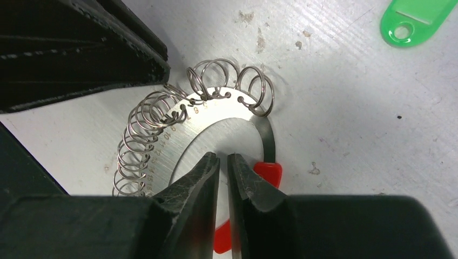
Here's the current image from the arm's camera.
Tell me the gap between the fingertips and the red segment at <269, 170>. Give it in centimeters. -> 3.0 centimeters
what's the side-to-side gap from the fingers to the green-tagged key
Give it in centimeters. -> Right by 8.6 centimeters
